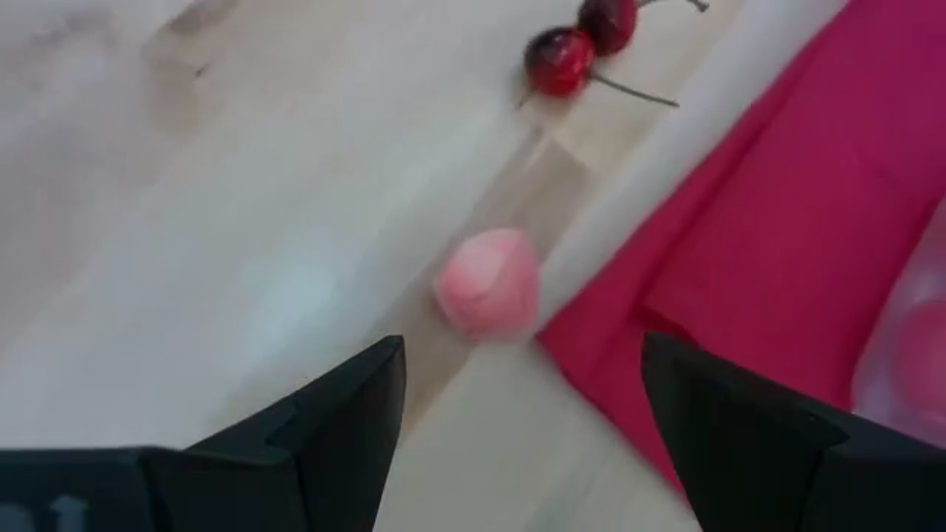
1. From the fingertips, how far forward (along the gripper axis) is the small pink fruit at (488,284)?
Roughly 1.7 cm.
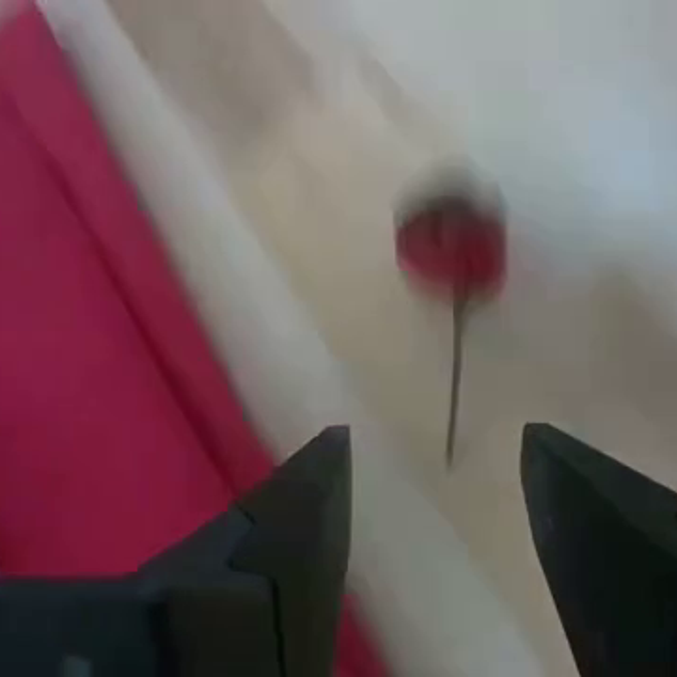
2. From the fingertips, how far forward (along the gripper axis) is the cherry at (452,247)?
Roughly 2.3 cm.
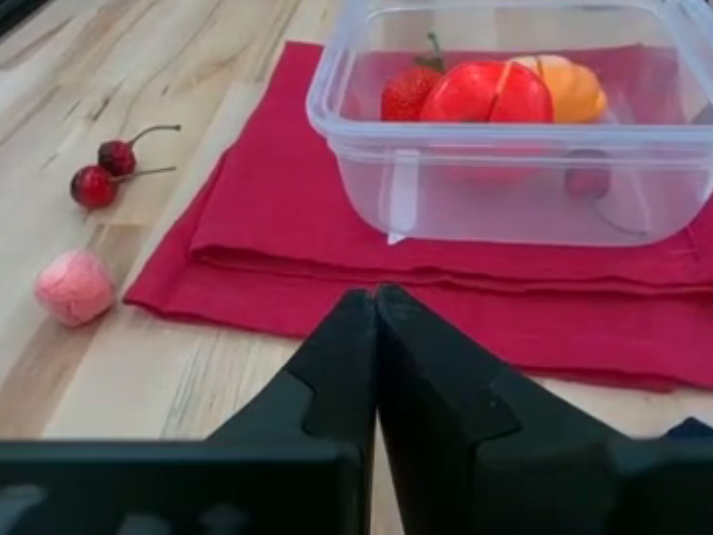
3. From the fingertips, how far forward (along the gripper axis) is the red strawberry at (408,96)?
Roughly 24.3 cm.
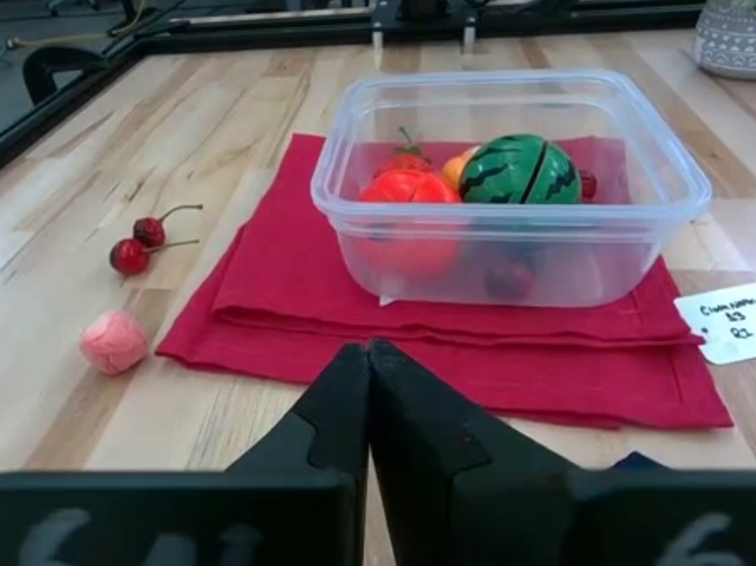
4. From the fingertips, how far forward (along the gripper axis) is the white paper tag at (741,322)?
Roughly 13.2 cm.
